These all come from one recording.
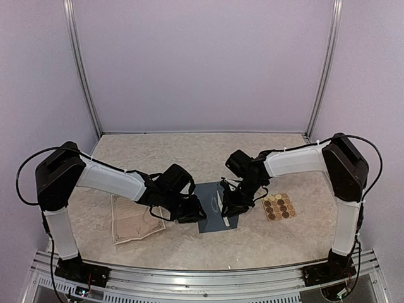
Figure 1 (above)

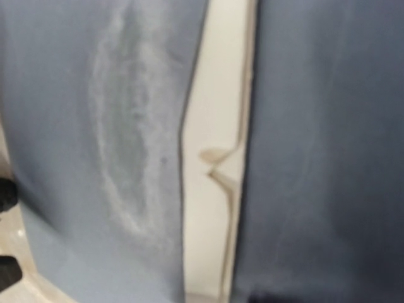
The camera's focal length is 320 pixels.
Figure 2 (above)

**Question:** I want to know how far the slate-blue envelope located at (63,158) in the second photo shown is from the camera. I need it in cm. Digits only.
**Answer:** 10.0

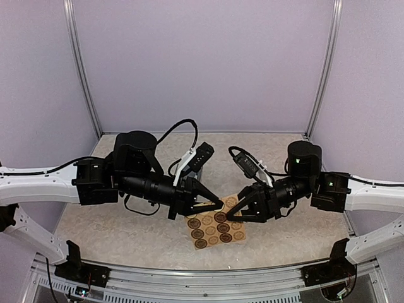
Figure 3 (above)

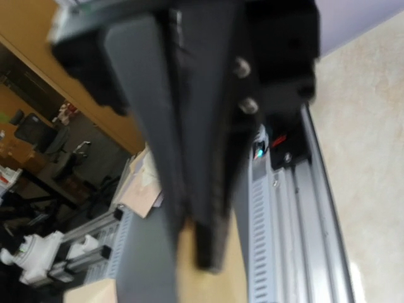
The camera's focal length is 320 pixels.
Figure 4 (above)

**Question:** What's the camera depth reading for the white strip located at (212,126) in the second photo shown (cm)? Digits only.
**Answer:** 7.0

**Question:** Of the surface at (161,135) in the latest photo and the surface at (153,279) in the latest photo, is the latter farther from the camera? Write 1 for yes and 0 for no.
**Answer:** 1

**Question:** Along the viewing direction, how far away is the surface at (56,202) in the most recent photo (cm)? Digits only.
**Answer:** 352.5

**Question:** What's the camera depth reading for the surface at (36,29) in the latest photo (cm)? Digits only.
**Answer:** 134.8

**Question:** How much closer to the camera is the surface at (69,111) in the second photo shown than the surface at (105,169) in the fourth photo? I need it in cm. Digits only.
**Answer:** 353.0

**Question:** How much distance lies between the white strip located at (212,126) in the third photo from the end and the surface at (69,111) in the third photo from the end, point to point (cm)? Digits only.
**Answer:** 4.6

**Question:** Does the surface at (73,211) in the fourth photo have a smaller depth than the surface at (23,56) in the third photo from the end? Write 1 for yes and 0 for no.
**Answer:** 0

